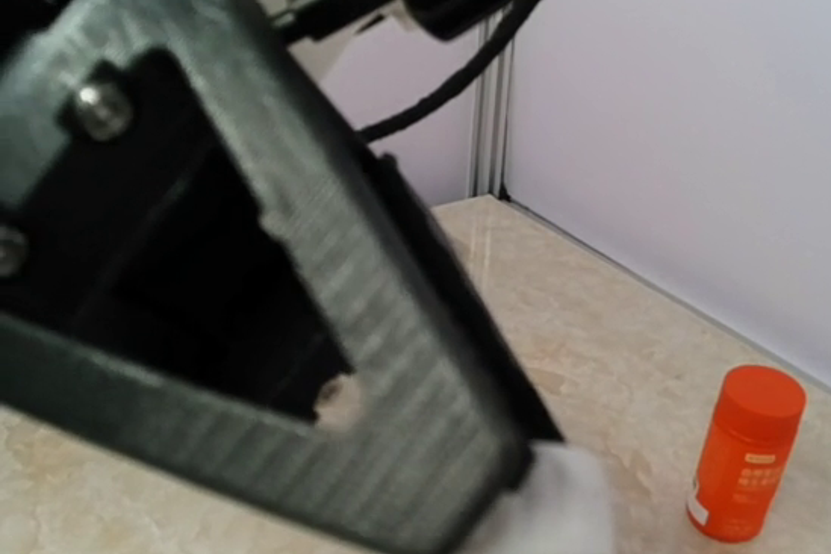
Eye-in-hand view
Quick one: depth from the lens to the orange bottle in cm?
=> roughly 42.2 centimeters
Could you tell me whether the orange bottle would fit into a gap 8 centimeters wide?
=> yes
